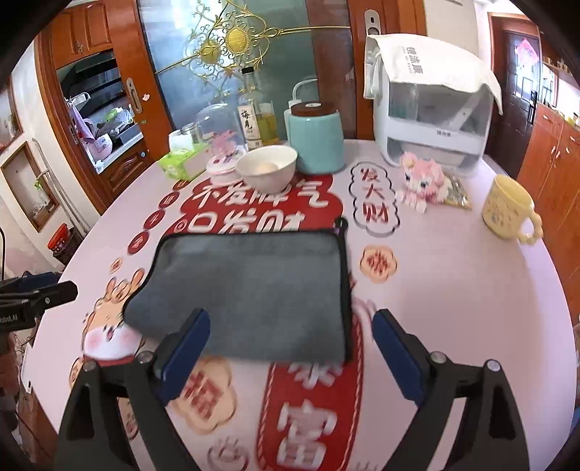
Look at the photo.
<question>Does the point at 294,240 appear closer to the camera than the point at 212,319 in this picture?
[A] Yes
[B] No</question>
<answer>[B]</answer>
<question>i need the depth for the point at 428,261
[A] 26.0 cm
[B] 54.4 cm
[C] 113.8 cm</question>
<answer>[A]</answer>
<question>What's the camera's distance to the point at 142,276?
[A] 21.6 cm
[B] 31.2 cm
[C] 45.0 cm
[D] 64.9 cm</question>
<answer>[B]</answer>
